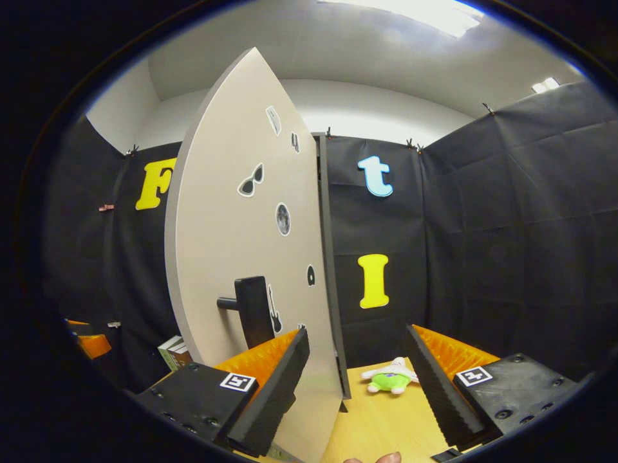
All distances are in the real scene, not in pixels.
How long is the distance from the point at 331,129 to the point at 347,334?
1.35m

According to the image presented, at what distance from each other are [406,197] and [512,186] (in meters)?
0.63

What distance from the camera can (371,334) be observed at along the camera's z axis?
3.137 feet

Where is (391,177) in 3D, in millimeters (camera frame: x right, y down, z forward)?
(470, -365, 1101)

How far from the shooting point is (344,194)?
1041 mm

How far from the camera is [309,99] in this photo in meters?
1.22

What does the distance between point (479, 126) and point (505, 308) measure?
1021 millimetres

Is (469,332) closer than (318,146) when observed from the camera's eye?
No

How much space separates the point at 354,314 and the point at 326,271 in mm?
679

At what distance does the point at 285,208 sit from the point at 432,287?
1079 mm

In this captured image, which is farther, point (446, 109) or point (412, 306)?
point (446, 109)

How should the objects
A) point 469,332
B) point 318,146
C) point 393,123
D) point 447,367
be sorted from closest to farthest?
1. point 447,367
2. point 318,146
3. point 469,332
4. point 393,123

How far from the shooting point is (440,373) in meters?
0.06

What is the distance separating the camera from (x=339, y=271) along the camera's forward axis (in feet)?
3.22

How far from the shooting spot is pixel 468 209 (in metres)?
0.78

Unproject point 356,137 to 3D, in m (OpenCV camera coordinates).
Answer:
(0.265, -0.664, 1.125)

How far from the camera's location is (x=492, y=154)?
0.60 m

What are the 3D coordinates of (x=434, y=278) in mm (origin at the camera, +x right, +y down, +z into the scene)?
(703, 311, 986)

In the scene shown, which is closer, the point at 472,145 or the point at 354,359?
the point at 472,145

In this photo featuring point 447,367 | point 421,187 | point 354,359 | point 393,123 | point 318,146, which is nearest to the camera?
point 447,367

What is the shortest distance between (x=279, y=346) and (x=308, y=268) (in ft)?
0.79

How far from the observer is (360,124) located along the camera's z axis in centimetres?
121.1

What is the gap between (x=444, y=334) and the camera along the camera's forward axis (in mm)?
847
